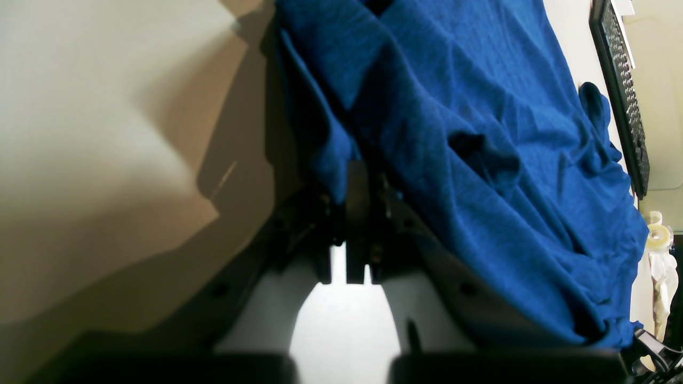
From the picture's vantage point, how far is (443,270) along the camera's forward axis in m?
0.066

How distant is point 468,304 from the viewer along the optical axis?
58mm

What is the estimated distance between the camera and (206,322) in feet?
0.174

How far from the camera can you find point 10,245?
80 millimetres

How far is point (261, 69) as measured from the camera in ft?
0.403

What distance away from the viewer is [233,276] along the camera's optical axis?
0.063 m

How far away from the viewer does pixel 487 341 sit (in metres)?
0.050

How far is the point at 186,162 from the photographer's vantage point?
0.350ft

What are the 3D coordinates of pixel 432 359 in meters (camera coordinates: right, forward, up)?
(0.013, 0.043, -0.025)

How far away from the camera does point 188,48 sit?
107 millimetres
